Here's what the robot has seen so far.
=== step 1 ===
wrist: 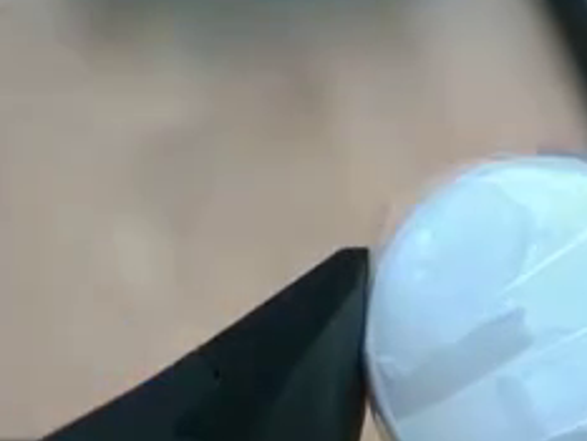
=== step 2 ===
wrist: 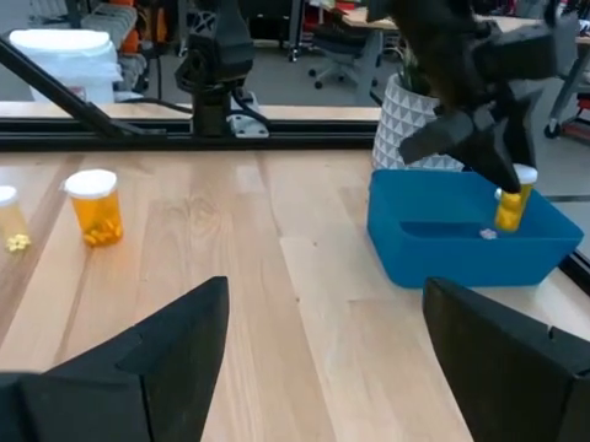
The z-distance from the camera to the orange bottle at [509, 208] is 39 centimetres.
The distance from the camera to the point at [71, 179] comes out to 37 centimetres.
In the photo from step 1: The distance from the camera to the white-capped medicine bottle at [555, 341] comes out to 9 centimetres.
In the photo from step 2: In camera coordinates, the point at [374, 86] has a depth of 326 centimetres.
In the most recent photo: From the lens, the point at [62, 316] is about 32 centimetres away.
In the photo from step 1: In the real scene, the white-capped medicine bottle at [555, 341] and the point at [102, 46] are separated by 28 centimetres, point to point.
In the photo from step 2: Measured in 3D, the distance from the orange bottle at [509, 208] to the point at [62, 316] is 42 centimetres.
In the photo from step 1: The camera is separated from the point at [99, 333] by 29 centimetres.
